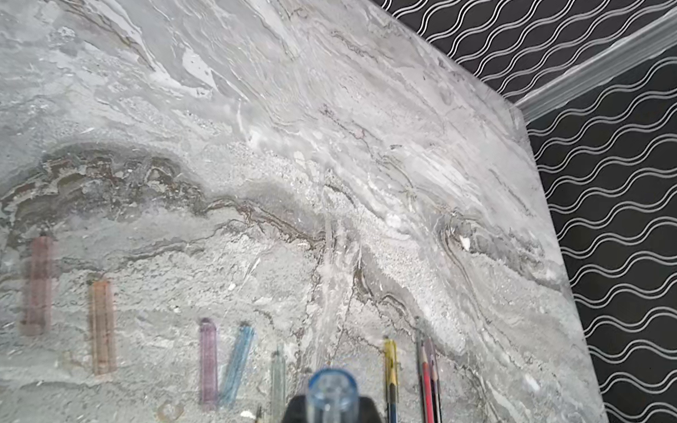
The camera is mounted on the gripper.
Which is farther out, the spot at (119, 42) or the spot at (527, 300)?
spot at (527, 300)
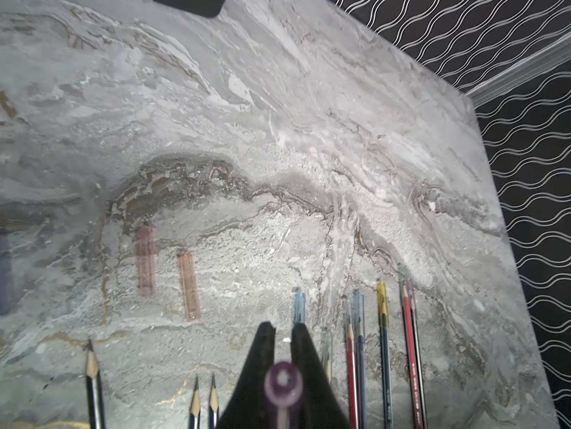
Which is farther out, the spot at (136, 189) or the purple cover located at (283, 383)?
spot at (136, 189)
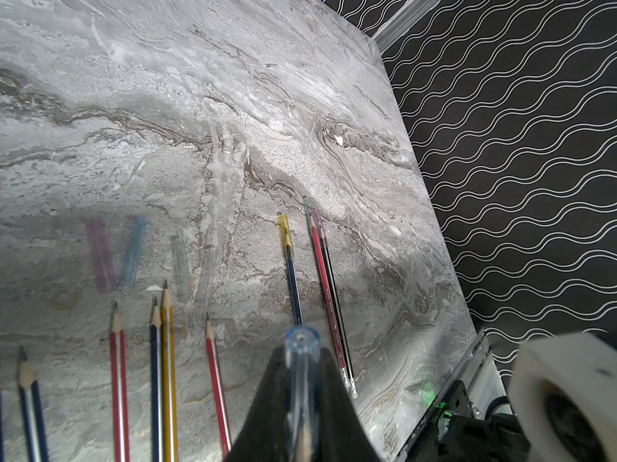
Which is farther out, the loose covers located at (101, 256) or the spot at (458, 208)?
spot at (458, 208)
